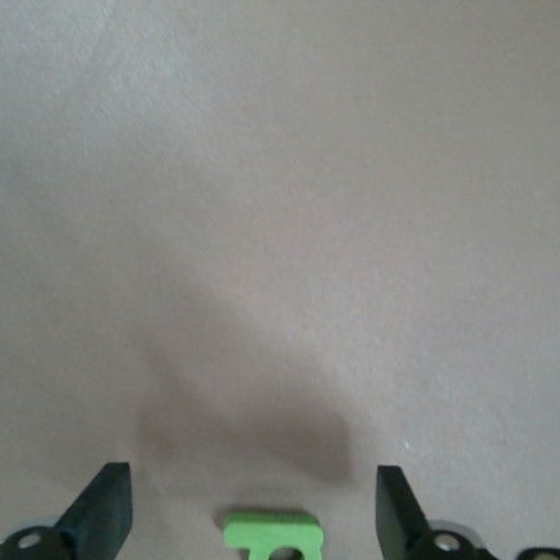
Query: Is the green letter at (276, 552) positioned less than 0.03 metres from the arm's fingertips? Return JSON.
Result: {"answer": true}
